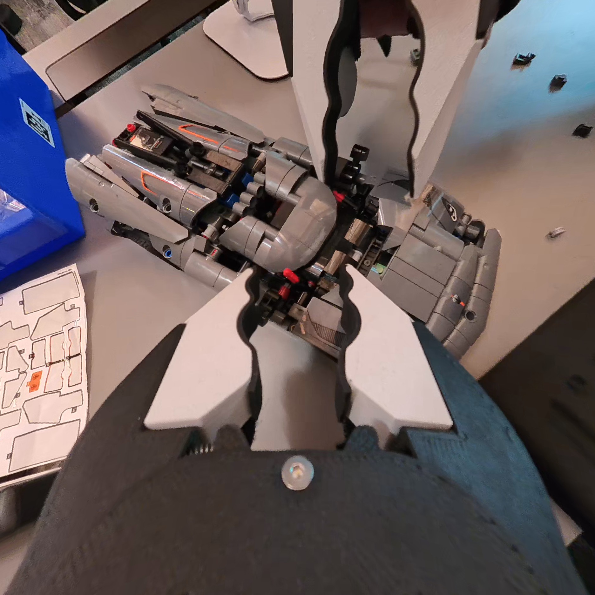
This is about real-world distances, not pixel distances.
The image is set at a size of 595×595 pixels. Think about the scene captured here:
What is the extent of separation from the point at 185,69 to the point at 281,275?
32.7 centimetres

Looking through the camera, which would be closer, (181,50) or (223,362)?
(223,362)

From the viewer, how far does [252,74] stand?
0.283 metres

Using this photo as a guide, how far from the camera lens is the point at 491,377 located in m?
0.158

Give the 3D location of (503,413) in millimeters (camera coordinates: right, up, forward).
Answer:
(117, -65, 145)

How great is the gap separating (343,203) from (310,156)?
4.1cm

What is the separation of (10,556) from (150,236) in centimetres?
23.9

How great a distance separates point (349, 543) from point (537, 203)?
254 mm

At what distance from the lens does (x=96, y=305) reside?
0.745ft

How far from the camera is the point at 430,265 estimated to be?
0.143 metres

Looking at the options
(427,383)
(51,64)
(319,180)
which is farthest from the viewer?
(51,64)

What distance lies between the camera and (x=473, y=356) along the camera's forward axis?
16.9 centimetres

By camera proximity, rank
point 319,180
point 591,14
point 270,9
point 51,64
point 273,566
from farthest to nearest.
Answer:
1. point 51,64
2. point 270,9
3. point 591,14
4. point 319,180
5. point 273,566

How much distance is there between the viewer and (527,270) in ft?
0.586

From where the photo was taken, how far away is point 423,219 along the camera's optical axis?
150 millimetres

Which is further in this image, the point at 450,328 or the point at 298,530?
the point at 450,328

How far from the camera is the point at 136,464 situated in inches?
2.16

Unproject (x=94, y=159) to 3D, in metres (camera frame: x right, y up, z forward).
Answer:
(-0.140, 0.096, 0.177)

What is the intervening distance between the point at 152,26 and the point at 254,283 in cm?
45.7

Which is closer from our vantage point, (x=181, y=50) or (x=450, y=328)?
(x=450, y=328)

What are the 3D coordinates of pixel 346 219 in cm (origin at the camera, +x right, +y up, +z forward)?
(3.1, 4.9, 15.9)

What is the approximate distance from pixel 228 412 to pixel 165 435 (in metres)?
0.015

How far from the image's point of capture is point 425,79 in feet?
0.360
